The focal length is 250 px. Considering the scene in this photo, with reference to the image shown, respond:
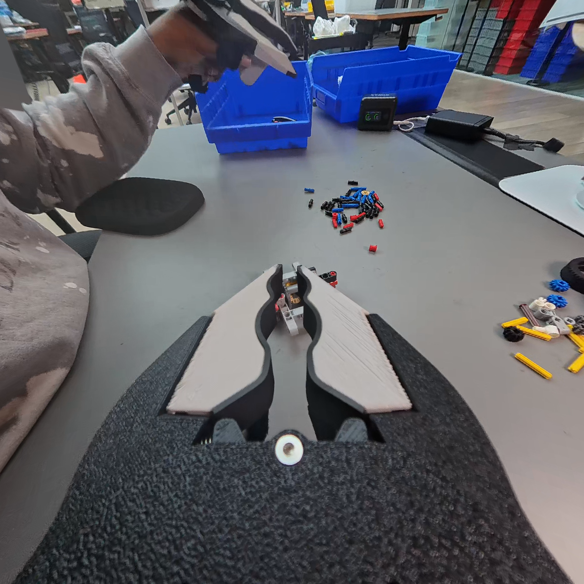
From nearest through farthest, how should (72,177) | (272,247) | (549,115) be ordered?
(272,247)
(72,177)
(549,115)

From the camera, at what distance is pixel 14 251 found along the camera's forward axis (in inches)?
8.41

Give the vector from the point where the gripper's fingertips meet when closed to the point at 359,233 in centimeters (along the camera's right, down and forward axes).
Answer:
(8.7, -6.1, 16.4)

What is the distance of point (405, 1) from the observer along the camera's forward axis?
4.894 meters

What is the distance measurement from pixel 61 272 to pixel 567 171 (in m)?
0.692

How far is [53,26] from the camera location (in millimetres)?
2857

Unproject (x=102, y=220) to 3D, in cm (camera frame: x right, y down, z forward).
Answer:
(-26.9, -10.1, 34.7)

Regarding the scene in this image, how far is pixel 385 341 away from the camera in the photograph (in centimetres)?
8.4

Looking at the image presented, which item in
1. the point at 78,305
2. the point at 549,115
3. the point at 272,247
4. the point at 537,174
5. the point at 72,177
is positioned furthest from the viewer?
the point at 549,115

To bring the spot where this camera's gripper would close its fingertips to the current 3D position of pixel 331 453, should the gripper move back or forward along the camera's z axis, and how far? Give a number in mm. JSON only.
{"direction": "back", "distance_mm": 102}

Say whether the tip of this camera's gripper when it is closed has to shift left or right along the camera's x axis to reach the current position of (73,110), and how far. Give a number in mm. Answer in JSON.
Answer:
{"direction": "left", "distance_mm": 288}

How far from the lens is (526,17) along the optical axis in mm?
3283

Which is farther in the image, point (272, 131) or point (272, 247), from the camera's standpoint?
point (272, 131)

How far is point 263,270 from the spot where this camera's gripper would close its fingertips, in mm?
134

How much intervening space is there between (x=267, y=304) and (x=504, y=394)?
199mm

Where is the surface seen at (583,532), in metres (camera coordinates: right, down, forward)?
(0.159, 0.131, 0.134)

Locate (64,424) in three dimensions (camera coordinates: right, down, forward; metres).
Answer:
(-0.172, 0.100, 0.185)

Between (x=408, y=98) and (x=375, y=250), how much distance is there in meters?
0.547

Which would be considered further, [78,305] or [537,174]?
[537,174]

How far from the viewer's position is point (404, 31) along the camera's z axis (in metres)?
2.472

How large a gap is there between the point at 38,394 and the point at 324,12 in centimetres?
373.8

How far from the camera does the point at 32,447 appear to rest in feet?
0.579

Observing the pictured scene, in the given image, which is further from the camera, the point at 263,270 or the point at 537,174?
the point at 537,174

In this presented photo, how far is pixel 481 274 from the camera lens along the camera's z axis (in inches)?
10.16

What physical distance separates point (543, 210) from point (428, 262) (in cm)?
19.1

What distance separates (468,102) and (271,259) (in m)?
3.976

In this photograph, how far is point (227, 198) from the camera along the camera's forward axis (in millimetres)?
394
